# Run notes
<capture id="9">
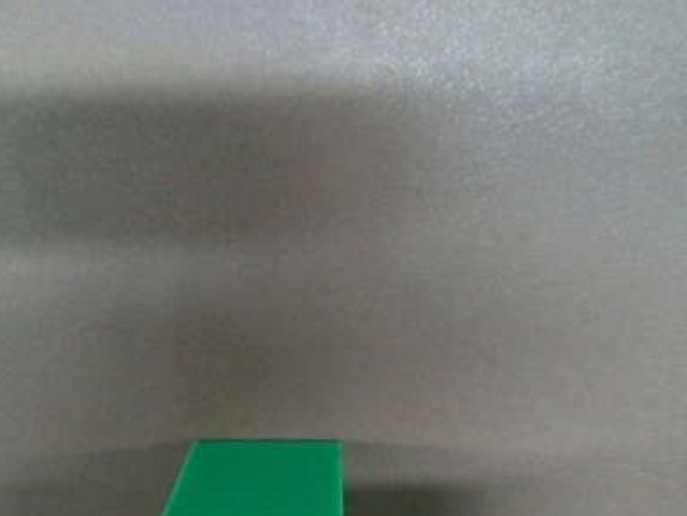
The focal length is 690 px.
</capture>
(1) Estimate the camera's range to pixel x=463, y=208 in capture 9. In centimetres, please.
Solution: That's 14.3cm.
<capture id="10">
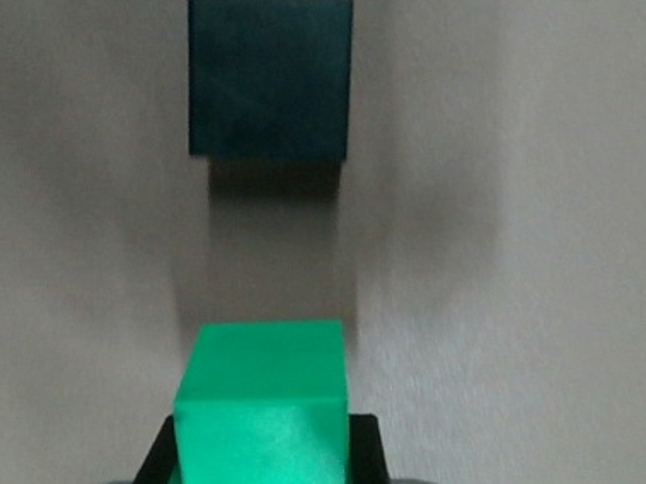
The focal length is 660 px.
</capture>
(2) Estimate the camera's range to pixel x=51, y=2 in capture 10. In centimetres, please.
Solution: 16.7cm.
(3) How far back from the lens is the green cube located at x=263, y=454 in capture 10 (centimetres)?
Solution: Maybe 13.2cm.
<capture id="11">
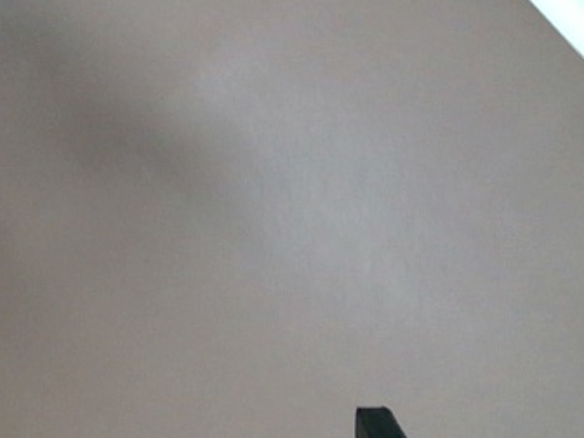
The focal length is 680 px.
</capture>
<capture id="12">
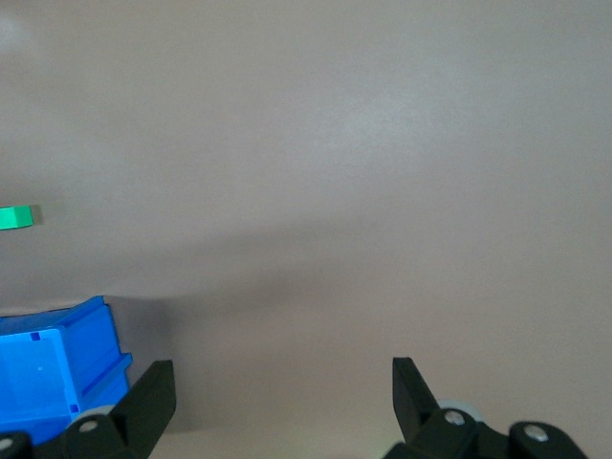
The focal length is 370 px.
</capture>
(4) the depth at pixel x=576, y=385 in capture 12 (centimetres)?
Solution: Maybe 64.0cm.
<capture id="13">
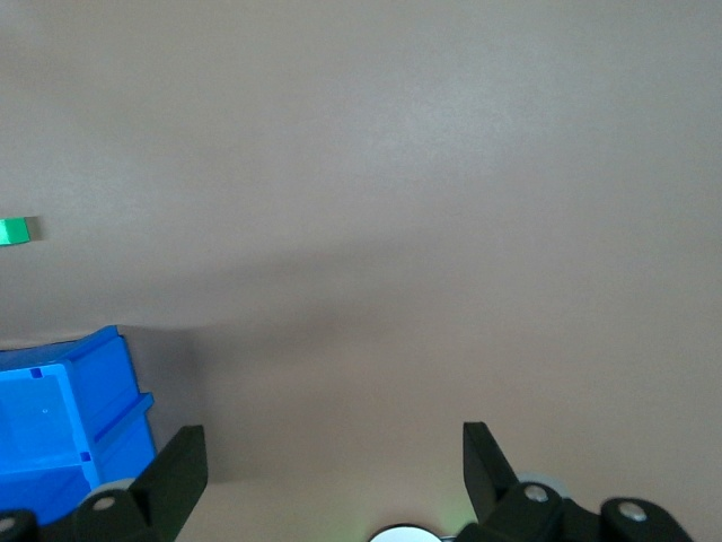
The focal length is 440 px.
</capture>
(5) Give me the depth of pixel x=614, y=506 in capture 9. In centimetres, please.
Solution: 15.8cm from the camera.
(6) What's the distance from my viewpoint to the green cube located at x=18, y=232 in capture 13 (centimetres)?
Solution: Approximately 60.5cm.
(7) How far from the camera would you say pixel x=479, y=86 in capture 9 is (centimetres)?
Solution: Estimated at 13.8cm.
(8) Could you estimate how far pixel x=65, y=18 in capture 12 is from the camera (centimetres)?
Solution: That's 58.5cm.
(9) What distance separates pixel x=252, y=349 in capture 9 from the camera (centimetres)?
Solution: Close to 14.9cm.
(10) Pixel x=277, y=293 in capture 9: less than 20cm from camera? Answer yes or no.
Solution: Yes.
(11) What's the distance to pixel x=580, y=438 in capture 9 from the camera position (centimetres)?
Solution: 15.4cm, roughly.
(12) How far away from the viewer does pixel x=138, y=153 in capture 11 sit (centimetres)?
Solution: Its depth is about 53.3cm.
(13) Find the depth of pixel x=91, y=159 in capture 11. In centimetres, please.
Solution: Estimated at 53.0cm.
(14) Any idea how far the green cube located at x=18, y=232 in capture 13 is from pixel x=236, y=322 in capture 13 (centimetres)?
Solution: Close to 32.5cm.
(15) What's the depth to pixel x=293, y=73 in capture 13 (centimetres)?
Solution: The depth is 56.6cm.
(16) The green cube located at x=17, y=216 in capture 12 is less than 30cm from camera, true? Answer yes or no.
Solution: No.
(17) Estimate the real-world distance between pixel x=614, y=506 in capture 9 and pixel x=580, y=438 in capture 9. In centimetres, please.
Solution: About 2.0cm apart.
